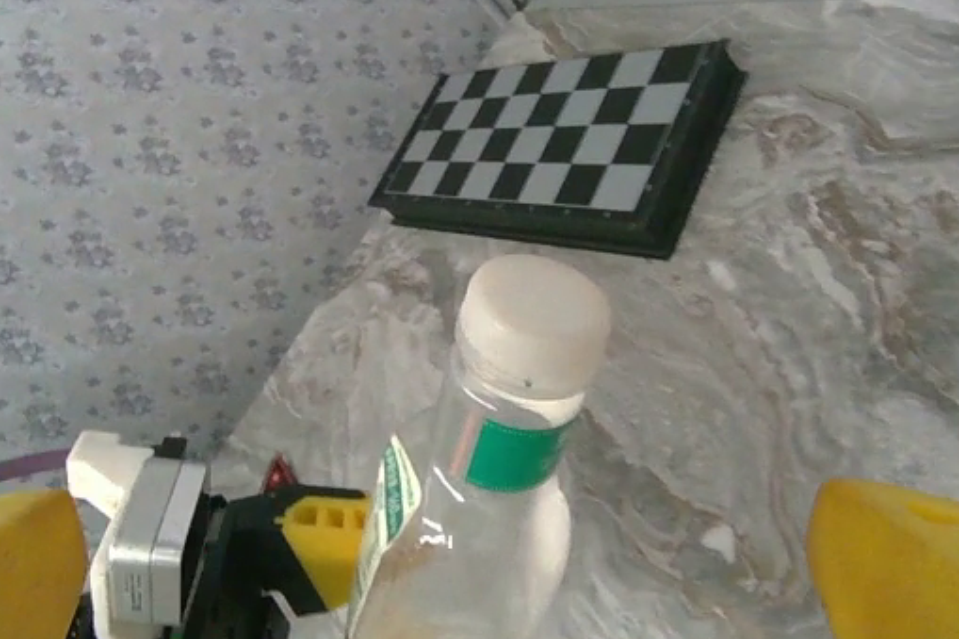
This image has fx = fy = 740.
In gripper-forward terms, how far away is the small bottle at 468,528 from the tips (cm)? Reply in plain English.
Projected onto the approach axis, the distance from the fingertips to the small bottle at 468,528 comes to 9.2 centimeters.
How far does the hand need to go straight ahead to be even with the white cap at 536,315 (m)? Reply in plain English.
The axial distance from the jaws to the white cap at 536,315 is 0.092 meters.
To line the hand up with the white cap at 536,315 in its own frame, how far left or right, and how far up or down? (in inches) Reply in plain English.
Aligning the claw with the white cap at 536,315 in the gripper's frame takes 0.9 inches right and 1.0 inches down.
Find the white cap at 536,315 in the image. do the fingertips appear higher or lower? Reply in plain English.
In the image, the fingertips appear lower than the white cap at 536,315.
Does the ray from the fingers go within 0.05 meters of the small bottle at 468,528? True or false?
false
